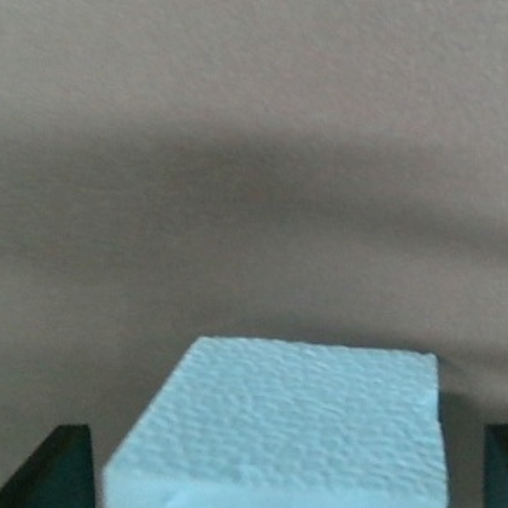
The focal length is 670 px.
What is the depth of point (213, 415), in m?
0.13
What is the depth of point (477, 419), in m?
0.17
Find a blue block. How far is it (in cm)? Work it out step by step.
Position in the image: (277, 486)
Edge pixels: (104, 481), (446, 481)
Apparent size = 446 - 104 = 342 px
True size ~ 5.7 cm
Distance from the camera = focal length * true size / apparent size = 670 * 5.7 / 342 = 11.2 cm
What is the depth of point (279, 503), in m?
0.11
